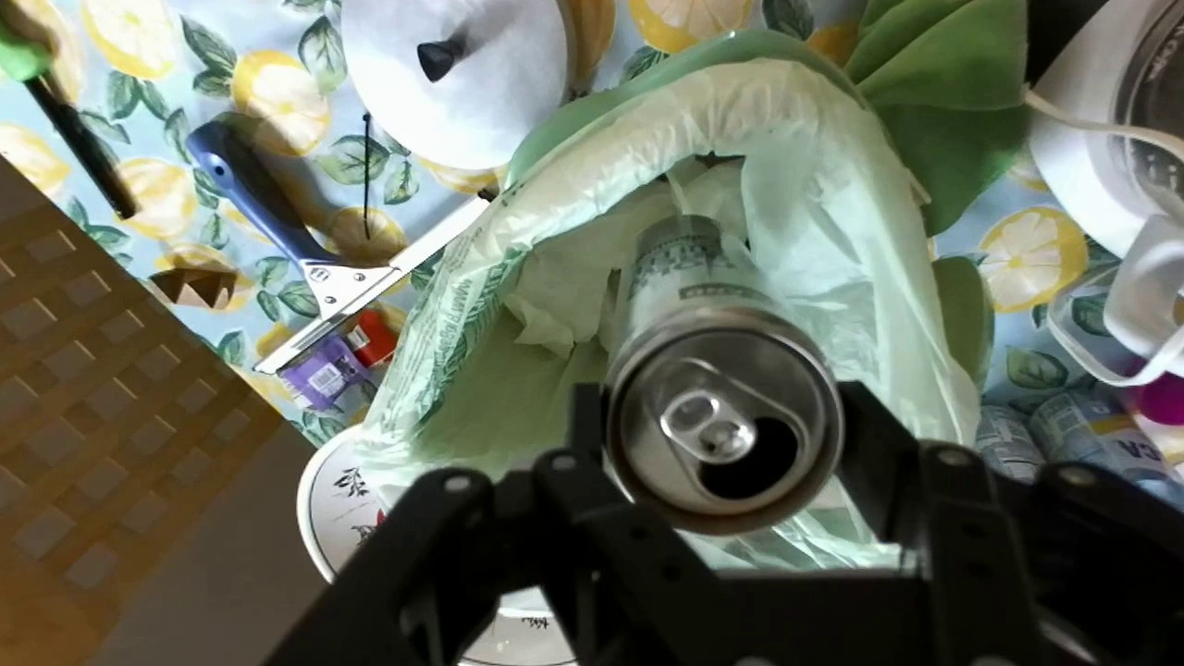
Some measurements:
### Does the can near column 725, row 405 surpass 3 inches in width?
no

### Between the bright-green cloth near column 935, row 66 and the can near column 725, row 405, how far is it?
The distance separating the can near column 725, row 405 and the bright-green cloth near column 935, row 66 is roughly 12.3 inches.

